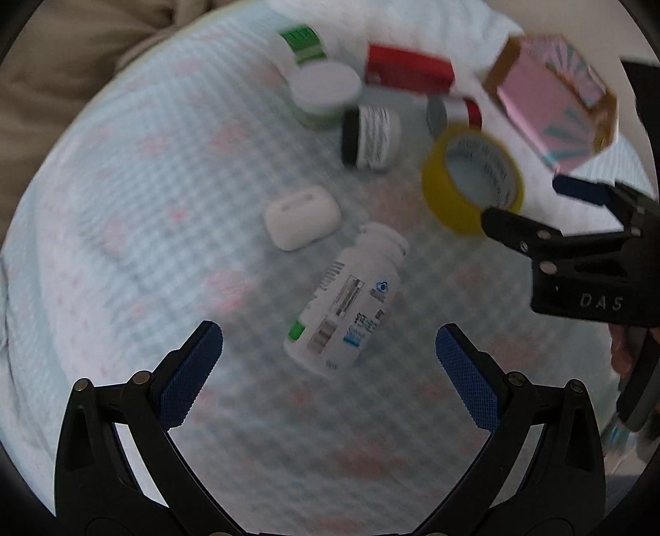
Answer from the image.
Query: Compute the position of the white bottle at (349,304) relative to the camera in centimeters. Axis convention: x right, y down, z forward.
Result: (1.4, 3.4, 17.0)
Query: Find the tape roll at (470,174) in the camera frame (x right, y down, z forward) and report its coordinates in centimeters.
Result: (15.8, -9.0, 24.1)
